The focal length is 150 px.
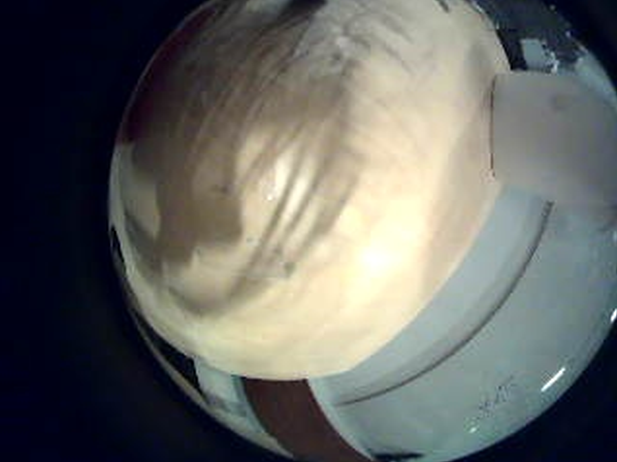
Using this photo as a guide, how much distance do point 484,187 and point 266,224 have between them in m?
0.23

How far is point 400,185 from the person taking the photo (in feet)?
0.23

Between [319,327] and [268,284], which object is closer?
[268,284]

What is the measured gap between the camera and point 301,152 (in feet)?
0.19

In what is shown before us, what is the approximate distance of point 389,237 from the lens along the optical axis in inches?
3.54

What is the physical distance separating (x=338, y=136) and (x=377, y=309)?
16.7 cm

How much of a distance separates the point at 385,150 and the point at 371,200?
1.13 inches

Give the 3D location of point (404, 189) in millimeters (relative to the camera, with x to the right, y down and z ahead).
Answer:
(57, -24, 72)

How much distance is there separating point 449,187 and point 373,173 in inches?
3.11

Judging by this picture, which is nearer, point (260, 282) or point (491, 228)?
point (260, 282)

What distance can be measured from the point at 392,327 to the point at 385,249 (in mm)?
197

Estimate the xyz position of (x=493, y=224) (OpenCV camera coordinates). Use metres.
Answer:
(0.709, 0.019, 0.261)

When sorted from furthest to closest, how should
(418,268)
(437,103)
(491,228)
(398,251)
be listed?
(491,228) → (418,268) → (398,251) → (437,103)

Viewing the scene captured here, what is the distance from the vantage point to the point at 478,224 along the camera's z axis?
0.12 metres

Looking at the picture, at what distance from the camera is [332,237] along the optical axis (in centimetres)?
8.2

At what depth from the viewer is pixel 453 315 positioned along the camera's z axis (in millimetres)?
374

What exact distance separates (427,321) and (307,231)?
77.6 centimetres

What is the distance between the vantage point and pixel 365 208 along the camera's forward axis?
0.247 feet

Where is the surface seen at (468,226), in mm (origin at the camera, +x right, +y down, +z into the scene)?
(199, 5, 111)

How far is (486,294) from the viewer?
263 mm

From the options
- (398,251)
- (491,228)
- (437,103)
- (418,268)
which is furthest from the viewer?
(491,228)

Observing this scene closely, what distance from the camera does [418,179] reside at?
2.72 inches

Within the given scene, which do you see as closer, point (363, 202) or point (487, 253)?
point (363, 202)
